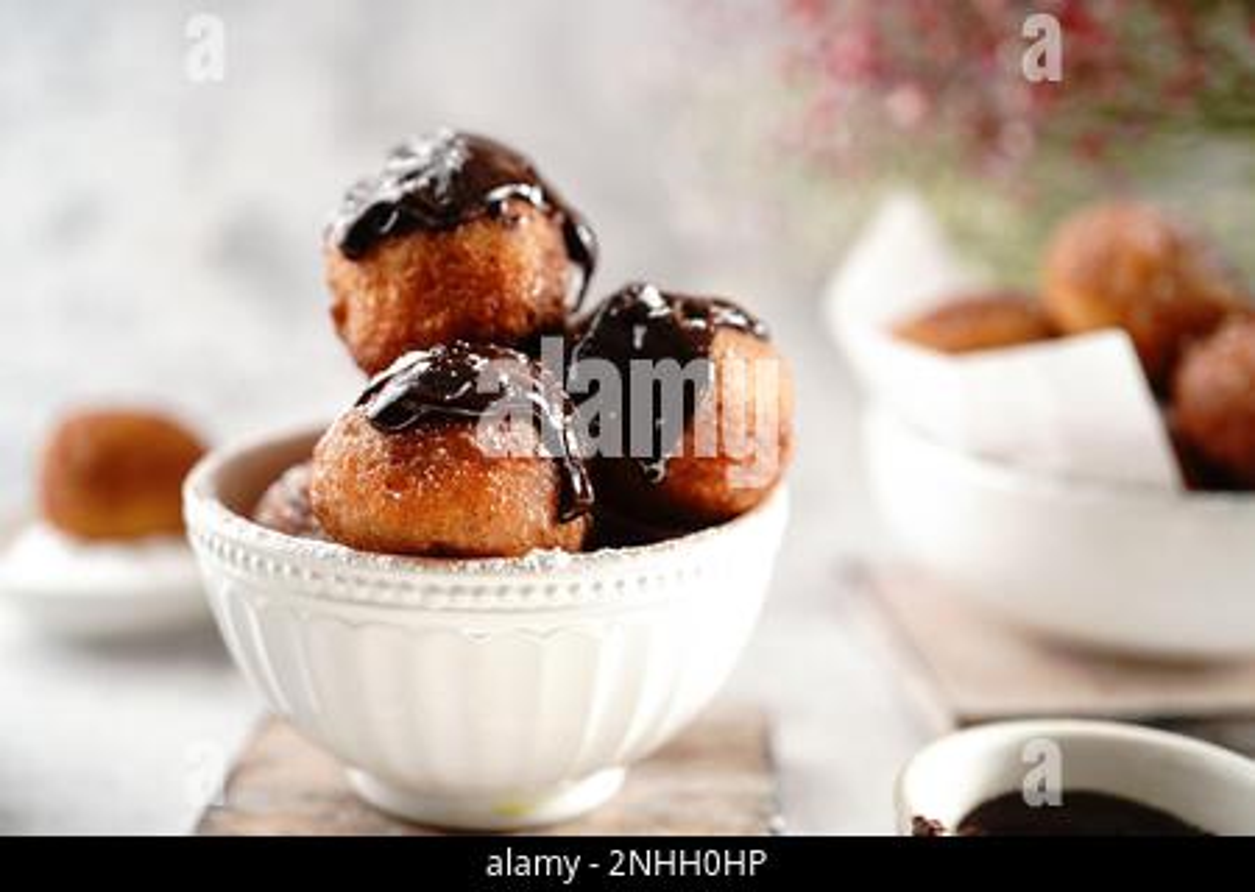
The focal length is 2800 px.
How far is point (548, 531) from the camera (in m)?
0.51
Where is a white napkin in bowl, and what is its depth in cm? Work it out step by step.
Pixel: (1002, 383)
Edge pixels: (838, 271), (1183, 486)
Span in the image = sqrt((1183 - 838)^2 + (486 - 271)^2) = 407 px
Physical span ≈ 9.4 cm
Distance = focal length * physical span / span in the image = 2800 * 9.4 / 407 = 64.7 cm
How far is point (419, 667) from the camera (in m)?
0.51
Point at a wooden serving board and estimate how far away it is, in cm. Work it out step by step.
Pixel: (648, 798)
Edge pixels: (207, 809), (771, 781)
Span in the image = sqrt((771 - 207)^2 + (809 - 781)^2) = 565 px
Physical span ≈ 11.5 cm
Distance = focal length * physical span / span in the image = 2800 * 11.5 / 565 = 57.0 cm
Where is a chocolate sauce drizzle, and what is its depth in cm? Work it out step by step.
Pixel: (453, 196)
Edge pixels: (350, 190), (581, 216)
Span in the image = sqrt((581 - 350)^2 + (216 - 190)^2) = 232 px
Physical span ≈ 4.3 cm
Distance = focal length * physical span / span in the image = 2800 * 4.3 / 232 = 51.9 cm
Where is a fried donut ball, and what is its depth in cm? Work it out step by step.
Pixel: (453, 464)
Edge pixels: (313, 466), (581, 461)
Span in the image = sqrt((581 - 313)^2 + (466 - 461)^2) = 268 px
Physical span ≈ 4.8 cm
Distance = focal length * physical span / span in the image = 2800 * 4.8 / 268 = 50.1 cm
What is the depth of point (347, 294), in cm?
53.1
